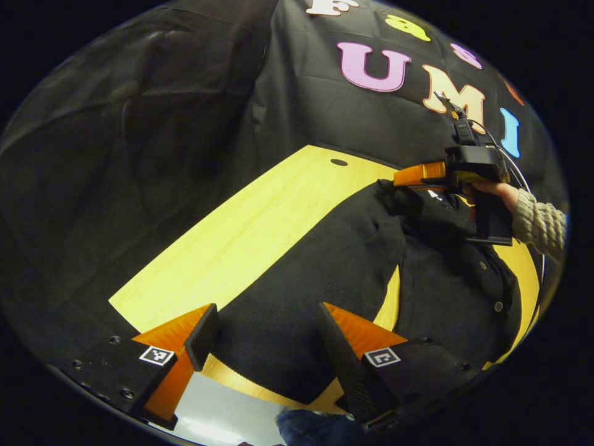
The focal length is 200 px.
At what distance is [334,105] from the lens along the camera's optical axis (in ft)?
2.199

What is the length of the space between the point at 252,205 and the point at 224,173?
444 mm

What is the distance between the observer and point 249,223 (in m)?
0.242

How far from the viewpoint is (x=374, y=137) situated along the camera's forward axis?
0.700 metres

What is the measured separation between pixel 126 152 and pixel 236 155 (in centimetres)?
45.6

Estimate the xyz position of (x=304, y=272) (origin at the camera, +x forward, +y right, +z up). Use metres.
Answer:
(0.182, 0.008, -0.054)

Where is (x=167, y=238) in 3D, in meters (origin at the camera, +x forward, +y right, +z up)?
(0.458, -0.358, -0.048)

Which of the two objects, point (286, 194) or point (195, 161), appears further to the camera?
point (195, 161)

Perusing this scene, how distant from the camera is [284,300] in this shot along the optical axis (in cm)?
15.3

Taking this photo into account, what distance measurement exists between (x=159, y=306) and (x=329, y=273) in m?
0.163

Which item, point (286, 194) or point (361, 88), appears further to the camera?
point (361, 88)

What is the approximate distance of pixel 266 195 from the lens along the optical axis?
0.307 meters

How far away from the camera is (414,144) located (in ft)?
2.125

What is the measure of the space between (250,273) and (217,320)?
6.7cm

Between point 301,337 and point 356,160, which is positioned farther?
point 356,160

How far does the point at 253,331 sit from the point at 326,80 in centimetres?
91.8

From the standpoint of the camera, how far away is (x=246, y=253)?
0.200 metres

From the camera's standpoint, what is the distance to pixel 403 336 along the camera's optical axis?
0.435 feet

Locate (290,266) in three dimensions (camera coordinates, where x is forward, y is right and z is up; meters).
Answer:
(0.186, -0.006, -0.048)

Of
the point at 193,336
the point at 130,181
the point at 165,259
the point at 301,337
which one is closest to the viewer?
the point at 193,336

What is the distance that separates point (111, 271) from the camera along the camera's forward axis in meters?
0.285

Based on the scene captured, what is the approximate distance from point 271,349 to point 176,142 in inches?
20.18

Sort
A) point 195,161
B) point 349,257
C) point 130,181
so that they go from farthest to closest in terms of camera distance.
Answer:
point 195,161, point 130,181, point 349,257
